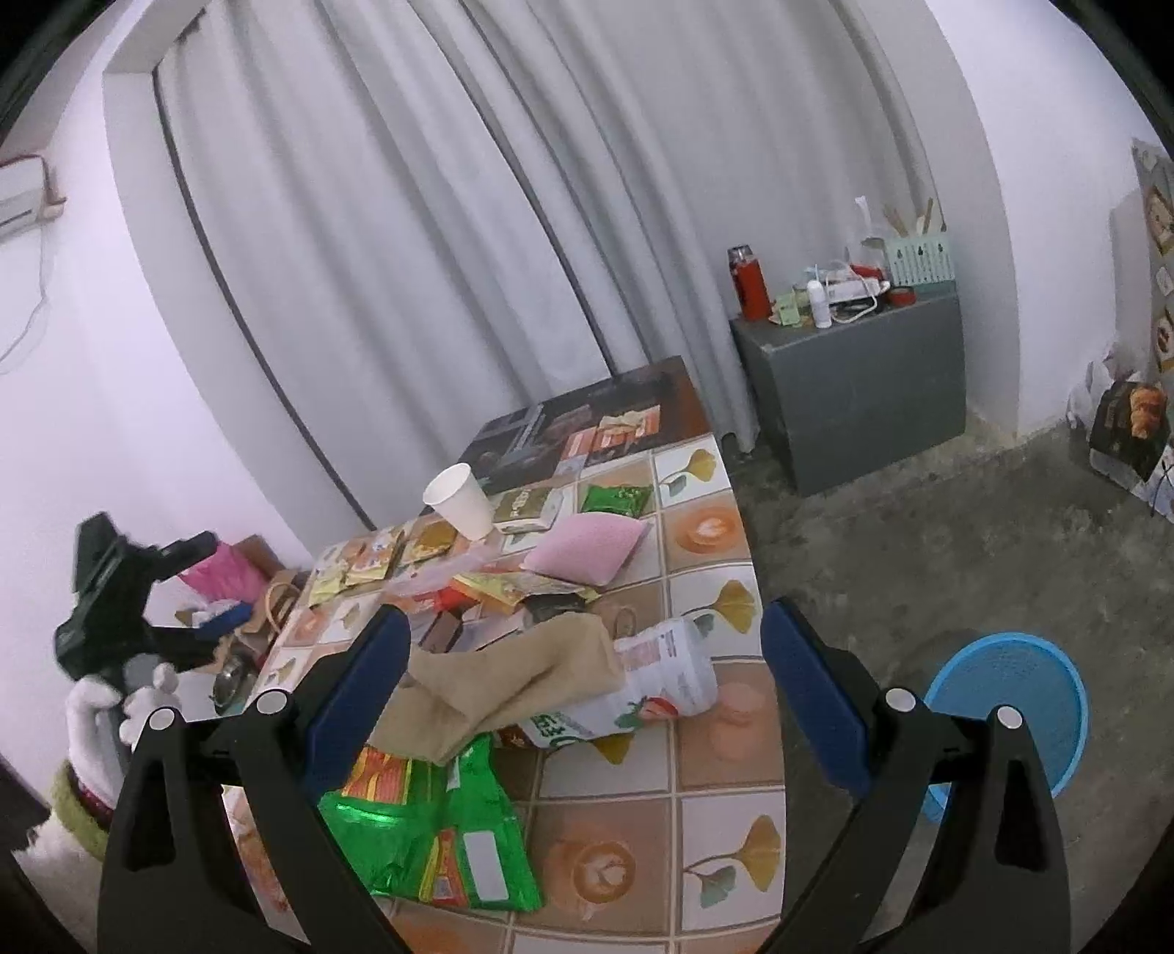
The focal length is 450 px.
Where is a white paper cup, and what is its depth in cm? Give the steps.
Position in the image: (461, 500)
Opposite edges: (437, 475), (493, 531)
Size in pixels = √((493 - 437)² + (531 - 475)²) = 79 px
Physical size ≈ 10.3 cm
Distance from the camera = focal length · physical size / size in pixels = 450 · 10.3 / 79 = 58.7 cm
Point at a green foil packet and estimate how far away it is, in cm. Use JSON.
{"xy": [434, 837], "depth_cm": 22.5}
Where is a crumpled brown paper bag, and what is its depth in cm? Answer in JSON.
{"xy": [507, 679], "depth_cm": 25.3}
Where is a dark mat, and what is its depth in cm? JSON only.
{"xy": [580, 426], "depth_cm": 86.9}
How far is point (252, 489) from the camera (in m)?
1.080
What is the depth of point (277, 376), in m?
1.169
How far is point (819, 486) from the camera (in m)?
1.003
